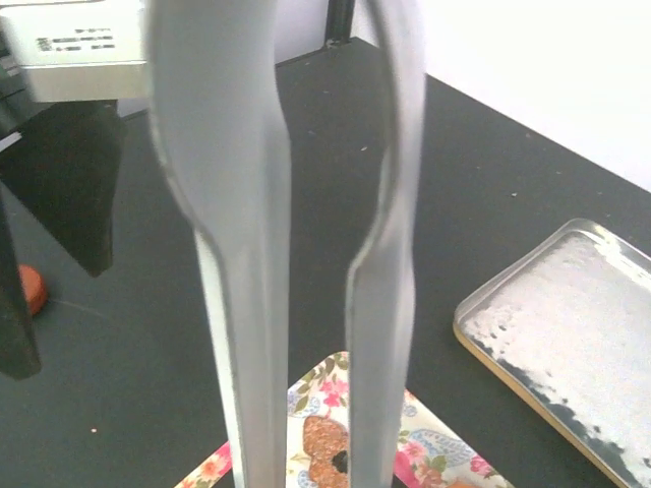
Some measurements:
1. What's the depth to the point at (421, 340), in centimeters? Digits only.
31.8
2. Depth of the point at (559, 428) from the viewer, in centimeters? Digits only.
28.0
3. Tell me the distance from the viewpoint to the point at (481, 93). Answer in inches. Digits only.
22.5
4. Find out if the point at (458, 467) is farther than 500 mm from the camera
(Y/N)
N
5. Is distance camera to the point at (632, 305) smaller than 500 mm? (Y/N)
Y
